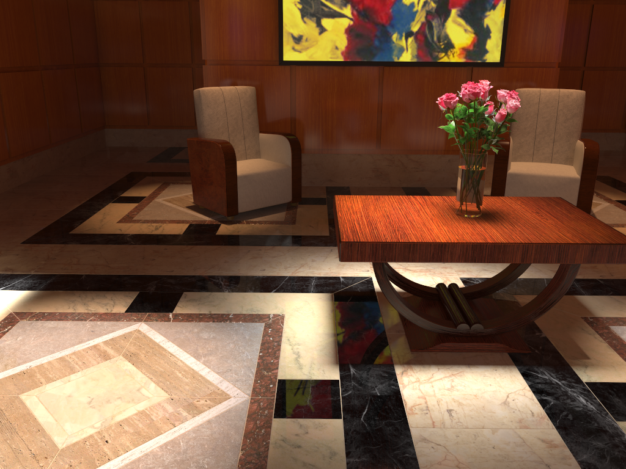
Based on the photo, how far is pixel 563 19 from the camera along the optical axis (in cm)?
477

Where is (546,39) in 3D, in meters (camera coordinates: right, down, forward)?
(2.07, -1.54, 4.80)

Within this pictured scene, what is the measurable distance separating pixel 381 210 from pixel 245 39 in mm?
2912

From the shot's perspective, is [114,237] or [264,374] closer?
[264,374]

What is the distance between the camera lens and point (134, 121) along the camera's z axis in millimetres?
7204

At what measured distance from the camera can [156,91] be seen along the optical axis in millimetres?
7092

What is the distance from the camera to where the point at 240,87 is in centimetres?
449

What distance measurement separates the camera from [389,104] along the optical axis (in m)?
4.97

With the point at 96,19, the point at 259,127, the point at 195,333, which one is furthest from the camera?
the point at 96,19

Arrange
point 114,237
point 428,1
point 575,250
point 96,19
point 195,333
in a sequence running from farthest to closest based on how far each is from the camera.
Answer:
1. point 96,19
2. point 428,1
3. point 114,237
4. point 195,333
5. point 575,250

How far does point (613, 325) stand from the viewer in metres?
2.58

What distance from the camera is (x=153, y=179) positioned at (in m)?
5.44

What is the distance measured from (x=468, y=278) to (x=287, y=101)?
8.50ft

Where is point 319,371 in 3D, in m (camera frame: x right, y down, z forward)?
(0.03, 0.64, 2.19)

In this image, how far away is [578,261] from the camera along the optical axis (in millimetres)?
2112

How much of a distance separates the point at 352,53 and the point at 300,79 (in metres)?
0.52

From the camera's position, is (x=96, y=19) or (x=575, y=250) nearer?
(x=575, y=250)

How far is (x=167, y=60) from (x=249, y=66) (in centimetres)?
255

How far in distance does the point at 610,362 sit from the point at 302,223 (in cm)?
232

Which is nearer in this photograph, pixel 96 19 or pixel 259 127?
pixel 259 127

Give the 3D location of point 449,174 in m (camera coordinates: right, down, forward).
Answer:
(1.30, -0.36, 5.19)

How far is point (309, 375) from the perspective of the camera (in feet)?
7.09

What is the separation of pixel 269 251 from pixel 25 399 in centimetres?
176
